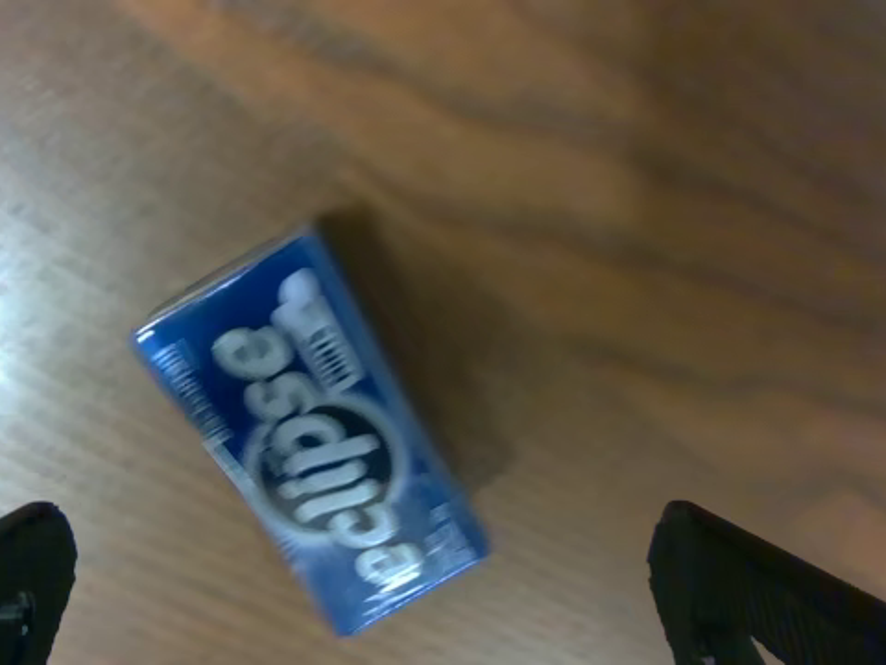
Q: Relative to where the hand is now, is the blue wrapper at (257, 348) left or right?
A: left
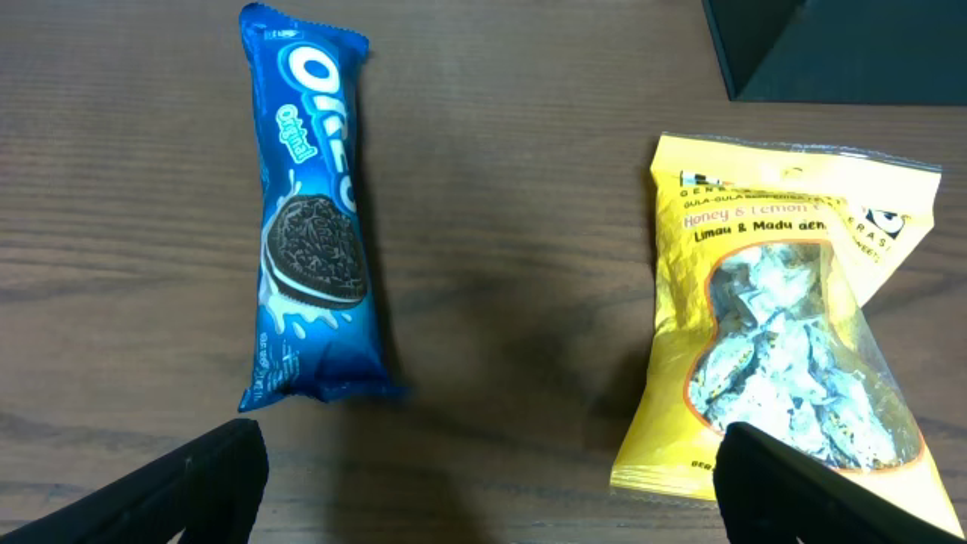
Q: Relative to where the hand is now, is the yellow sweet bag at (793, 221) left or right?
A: right
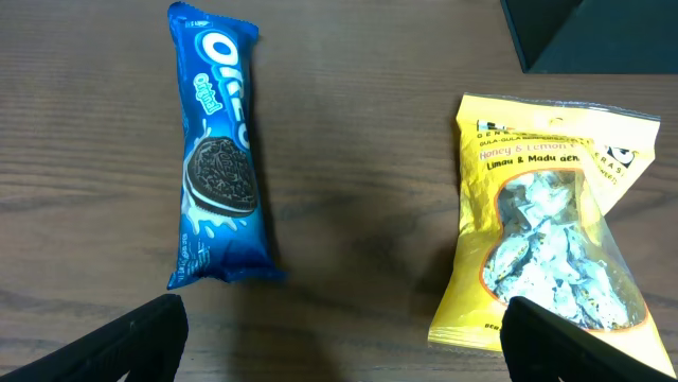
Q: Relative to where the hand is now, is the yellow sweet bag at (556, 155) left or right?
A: right
